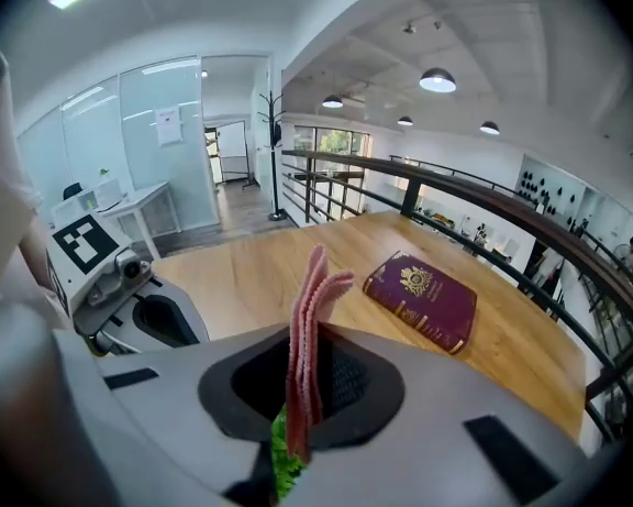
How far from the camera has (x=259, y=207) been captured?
275.5cm

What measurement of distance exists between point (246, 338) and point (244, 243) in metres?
0.452

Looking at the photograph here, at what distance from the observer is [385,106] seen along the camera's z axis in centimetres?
374.2

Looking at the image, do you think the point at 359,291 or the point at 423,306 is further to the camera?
the point at 359,291

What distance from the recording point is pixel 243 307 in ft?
1.018

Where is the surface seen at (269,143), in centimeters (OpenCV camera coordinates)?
(-57.7, -137.2, 179.1)

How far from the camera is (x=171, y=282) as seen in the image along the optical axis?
1.093ft

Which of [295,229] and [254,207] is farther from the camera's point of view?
[254,207]

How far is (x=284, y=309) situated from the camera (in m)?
0.316

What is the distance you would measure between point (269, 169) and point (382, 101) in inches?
175.75

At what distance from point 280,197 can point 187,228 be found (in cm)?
146.2

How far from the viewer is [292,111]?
11.874ft

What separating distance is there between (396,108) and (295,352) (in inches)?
246.06

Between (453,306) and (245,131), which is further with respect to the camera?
(245,131)

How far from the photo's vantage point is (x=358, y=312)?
315 millimetres

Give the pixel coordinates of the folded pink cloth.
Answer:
[310, 319]

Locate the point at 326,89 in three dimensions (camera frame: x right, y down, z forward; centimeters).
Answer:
(33.3, -442.5, 335.5)

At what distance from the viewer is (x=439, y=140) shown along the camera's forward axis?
149.51 inches
